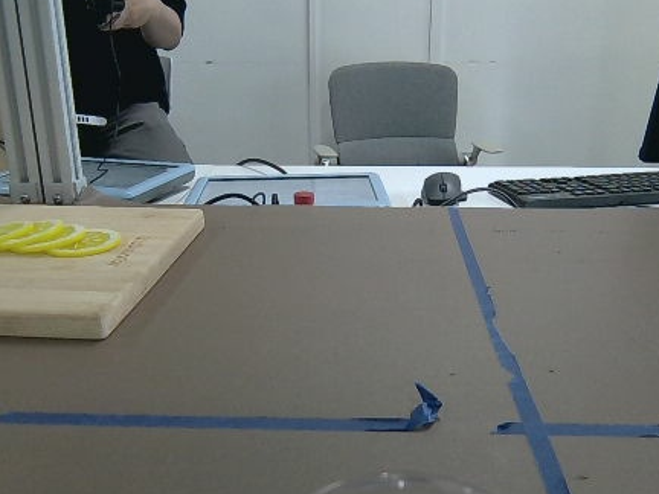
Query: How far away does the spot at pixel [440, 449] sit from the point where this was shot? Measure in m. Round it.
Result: 0.32
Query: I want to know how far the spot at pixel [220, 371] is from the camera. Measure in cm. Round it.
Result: 39
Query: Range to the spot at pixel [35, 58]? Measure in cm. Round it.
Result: 65
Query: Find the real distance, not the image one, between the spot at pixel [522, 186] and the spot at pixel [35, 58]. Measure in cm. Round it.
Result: 77
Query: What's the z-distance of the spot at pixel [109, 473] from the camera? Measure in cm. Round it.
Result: 30
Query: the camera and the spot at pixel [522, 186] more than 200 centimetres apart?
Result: No.
